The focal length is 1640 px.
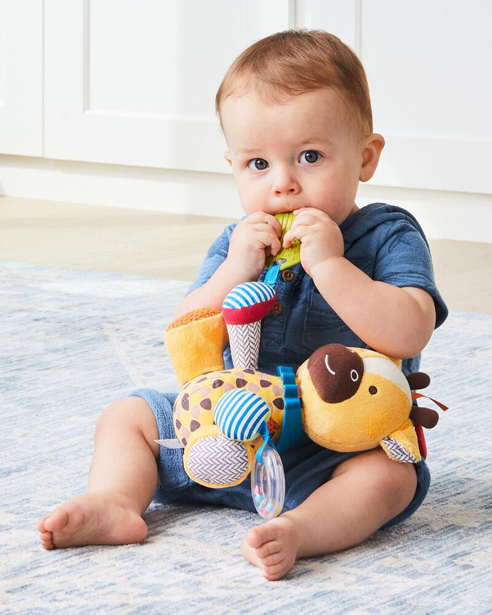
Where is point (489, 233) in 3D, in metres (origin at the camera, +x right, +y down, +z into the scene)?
(0.52, -0.16, 3.50)

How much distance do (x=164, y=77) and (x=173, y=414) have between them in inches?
108

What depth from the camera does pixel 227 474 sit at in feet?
3.90

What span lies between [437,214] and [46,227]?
0.90m

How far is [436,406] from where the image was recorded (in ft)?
6.06

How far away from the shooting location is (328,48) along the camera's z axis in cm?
134

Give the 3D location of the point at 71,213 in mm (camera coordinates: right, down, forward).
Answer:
(-438, -237, 4107)

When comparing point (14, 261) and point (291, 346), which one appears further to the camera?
point (14, 261)

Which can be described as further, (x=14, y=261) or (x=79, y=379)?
(x=14, y=261)

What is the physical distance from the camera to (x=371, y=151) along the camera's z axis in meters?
1.41

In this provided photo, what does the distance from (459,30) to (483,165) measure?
28cm

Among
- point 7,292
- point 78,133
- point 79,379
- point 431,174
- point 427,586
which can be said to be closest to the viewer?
point 427,586

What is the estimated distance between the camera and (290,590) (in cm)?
110

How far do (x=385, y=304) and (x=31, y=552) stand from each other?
331 mm

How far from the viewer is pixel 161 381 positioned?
2.00 meters

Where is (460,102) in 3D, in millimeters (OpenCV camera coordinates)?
(444, -425, 3389)

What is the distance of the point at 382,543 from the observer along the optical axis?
125 cm

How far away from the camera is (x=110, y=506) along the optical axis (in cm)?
122

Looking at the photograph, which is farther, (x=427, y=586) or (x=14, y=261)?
(x=14, y=261)

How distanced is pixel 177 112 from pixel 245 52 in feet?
8.71

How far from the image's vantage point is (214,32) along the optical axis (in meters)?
3.86

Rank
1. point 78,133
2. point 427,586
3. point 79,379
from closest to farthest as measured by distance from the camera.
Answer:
point 427,586 < point 79,379 < point 78,133

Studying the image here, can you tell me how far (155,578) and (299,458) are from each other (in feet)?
0.75
